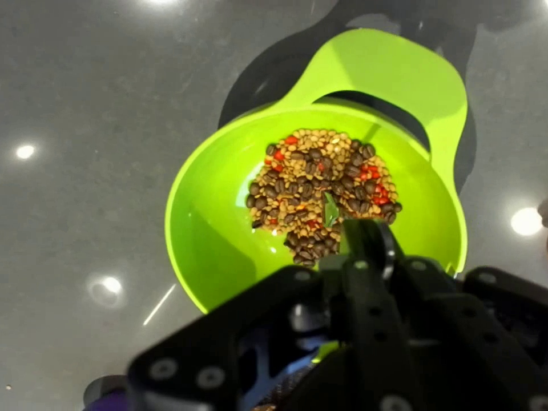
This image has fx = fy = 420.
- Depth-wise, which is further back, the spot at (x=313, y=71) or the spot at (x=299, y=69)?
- the spot at (x=299, y=69)
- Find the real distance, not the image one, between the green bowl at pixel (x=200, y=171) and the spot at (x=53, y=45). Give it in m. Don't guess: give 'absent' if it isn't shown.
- 0.159 metres
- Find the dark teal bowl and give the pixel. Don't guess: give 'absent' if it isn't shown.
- absent
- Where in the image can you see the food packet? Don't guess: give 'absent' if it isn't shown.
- absent
